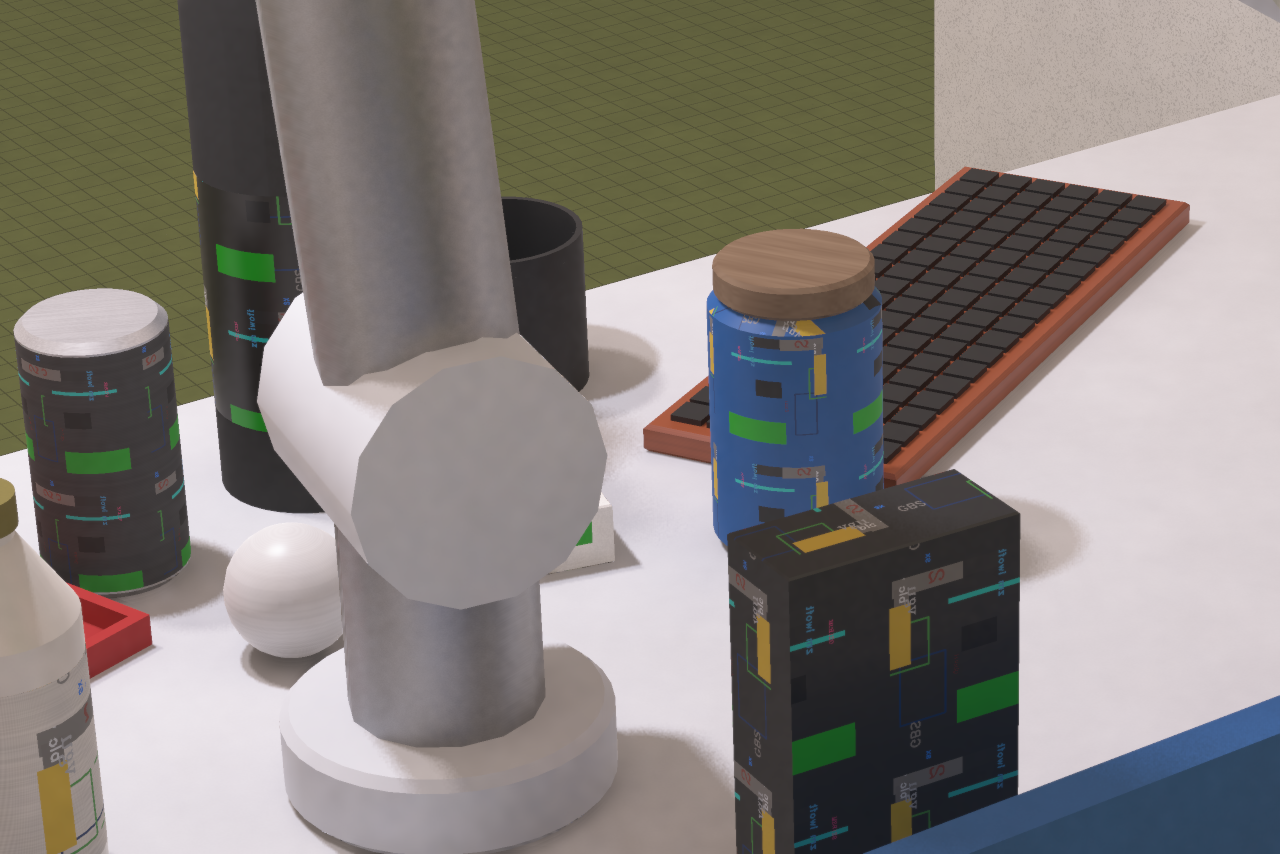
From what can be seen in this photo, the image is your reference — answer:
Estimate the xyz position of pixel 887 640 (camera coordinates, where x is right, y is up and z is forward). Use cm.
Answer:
(8.5, -7.4, 130.3)

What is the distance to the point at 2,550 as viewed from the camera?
1369 mm

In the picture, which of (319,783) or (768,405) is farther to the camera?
(768,405)

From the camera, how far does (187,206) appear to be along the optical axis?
4.50 metres

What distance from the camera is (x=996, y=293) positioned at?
186.7cm

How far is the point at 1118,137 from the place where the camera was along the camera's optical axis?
278.9cm

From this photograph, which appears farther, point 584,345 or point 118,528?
point 584,345

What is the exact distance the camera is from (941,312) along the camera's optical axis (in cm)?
184.9

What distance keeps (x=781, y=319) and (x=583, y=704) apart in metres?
0.21

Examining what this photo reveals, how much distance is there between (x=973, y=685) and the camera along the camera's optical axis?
52.35 inches

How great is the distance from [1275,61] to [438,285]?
136.2 cm

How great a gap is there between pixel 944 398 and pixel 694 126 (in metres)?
2.95

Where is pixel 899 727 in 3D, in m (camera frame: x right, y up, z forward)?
(0.091, -0.105, 1.320)

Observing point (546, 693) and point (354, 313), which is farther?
point (546, 693)

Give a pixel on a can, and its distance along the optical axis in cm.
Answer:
(104, 440), 160.9 cm

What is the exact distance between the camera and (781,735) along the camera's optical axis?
1.30 m

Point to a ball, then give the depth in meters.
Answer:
(285, 590), 1.556 meters

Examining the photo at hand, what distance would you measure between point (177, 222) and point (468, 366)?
3137 millimetres

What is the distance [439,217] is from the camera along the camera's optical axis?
1357mm
